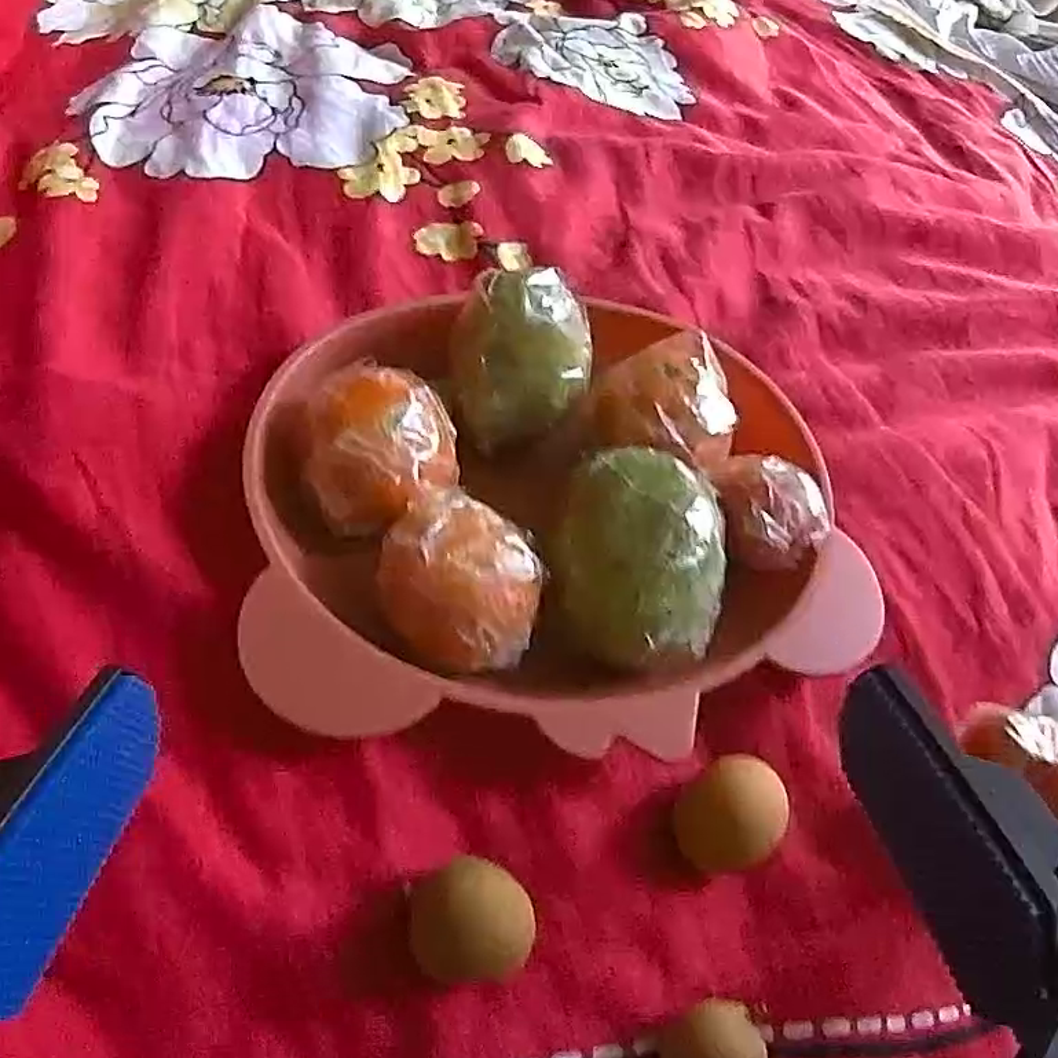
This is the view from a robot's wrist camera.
Pushing it toward the image centre, which direction does the fruit bowl near column 315, row 639 go: right or left?
Right
For a person standing where the camera is and facing the same way, which hand, right or left, is nearer to the fruit bowl near column 315, row 639?
Left
